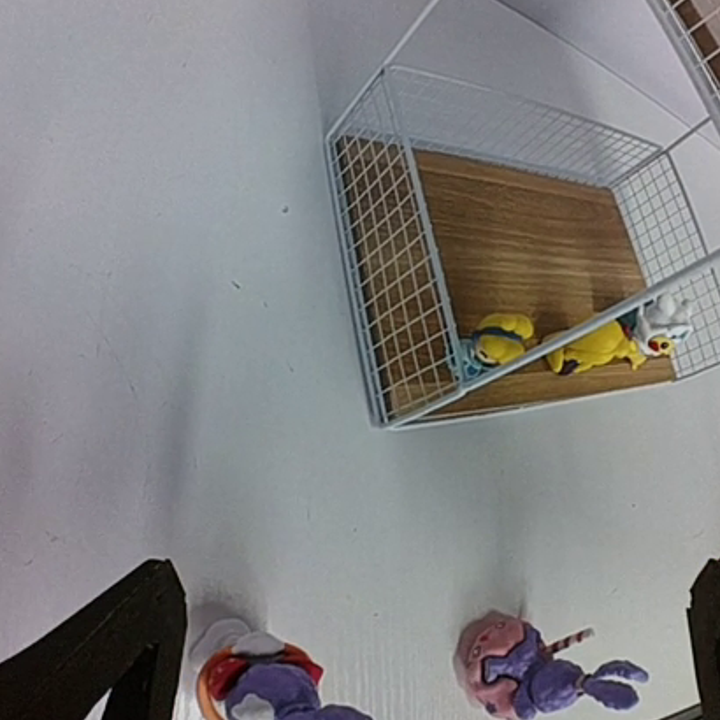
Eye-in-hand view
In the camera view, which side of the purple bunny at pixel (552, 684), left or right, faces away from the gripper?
right
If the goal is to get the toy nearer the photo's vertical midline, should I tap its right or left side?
right
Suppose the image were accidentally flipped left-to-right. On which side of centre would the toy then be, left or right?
left
